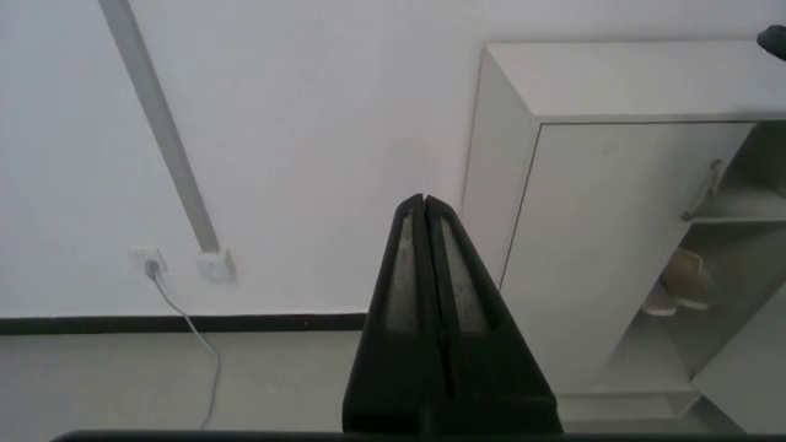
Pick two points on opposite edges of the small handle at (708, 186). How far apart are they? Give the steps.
True span ≈ 8.2 cm
Endpoints: (690, 220), (723, 162)
Span in pixels = √((723 − 690)² + (220 − 162)²) = 67 px
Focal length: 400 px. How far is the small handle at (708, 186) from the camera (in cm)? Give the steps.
Distance from the camera = focal length × true span ÷ span in pixels = 400 × 8.2 ÷ 67 = 49.0 cm
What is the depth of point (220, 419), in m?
0.91
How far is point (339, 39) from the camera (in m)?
0.64
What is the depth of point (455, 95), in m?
0.69
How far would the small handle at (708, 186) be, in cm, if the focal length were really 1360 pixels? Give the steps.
Distance from the camera = focal length × true span ÷ span in pixels = 1360 × 8.2 ÷ 67 = 166.4 cm
